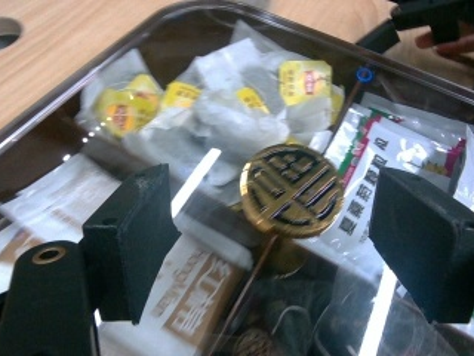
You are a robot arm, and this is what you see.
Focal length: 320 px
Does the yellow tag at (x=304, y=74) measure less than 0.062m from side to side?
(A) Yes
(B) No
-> (A) Yes
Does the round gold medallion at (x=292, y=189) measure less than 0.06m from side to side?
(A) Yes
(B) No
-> (A) Yes
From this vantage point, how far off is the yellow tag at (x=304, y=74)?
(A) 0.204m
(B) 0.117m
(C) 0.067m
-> (A) 0.204m
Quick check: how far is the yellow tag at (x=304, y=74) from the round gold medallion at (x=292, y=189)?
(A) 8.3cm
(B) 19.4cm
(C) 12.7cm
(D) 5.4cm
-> (C) 12.7cm
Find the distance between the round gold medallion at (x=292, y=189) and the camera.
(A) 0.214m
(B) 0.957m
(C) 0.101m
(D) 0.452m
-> (C) 0.101m
